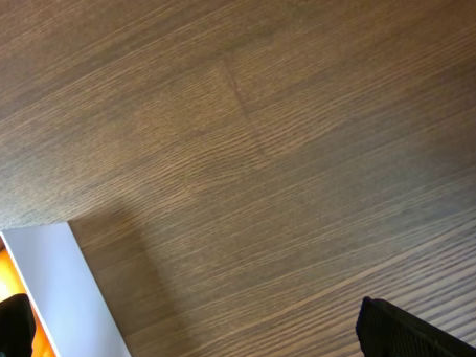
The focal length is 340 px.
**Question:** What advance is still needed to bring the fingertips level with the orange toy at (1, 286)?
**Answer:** 12.7 cm

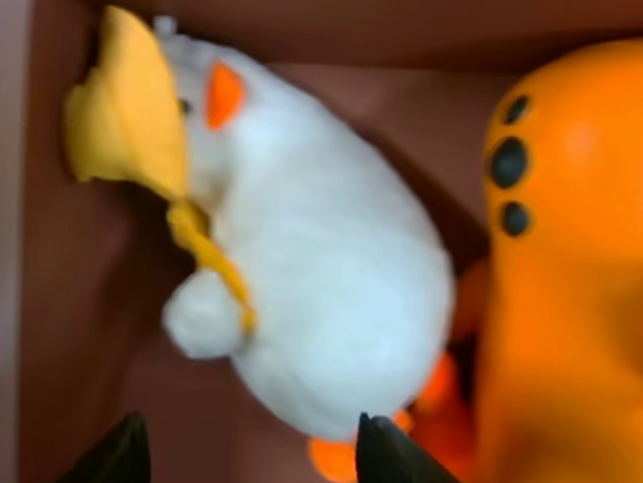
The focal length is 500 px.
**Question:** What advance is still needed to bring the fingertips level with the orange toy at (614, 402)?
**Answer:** 2.4 cm

